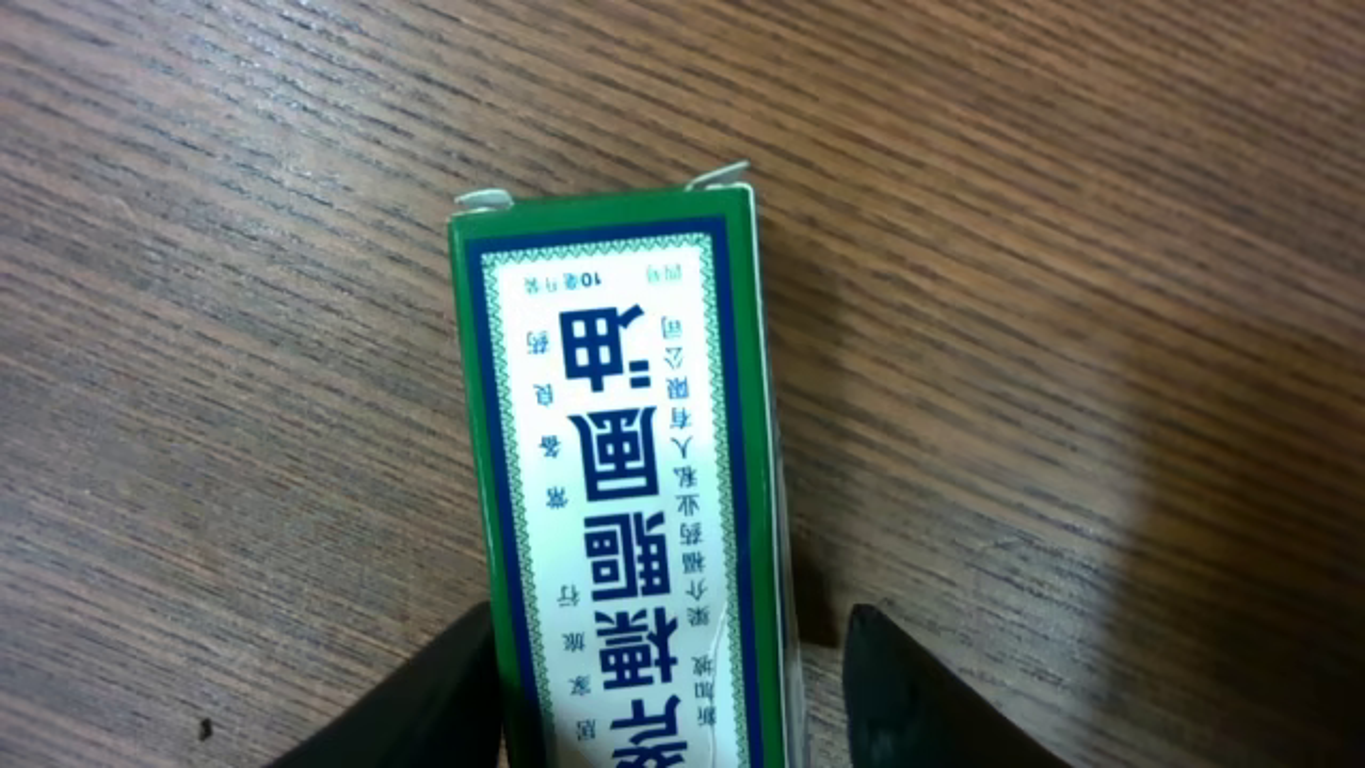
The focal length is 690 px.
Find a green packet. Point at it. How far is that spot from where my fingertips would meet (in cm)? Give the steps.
Where the fingertips would meet: at (674, 636), depth ≈ 9.5 cm
Green packet: at (608, 289), depth ≈ 7.2 cm
Forward = object depth − fingertip depth = 7.2 − 9.5 = -2.3 cm
Right of the fingertips ≈ -0.7 cm
Down from the fingertips ≈ -4.4 cm
Total distance = √(forward² + right² + down²) = √((-2.3)² + (-0.7)² + (-4.4)²) = 5.0 cm
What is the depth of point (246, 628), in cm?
10.2
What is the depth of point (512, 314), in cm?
7.2
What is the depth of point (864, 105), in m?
0.097
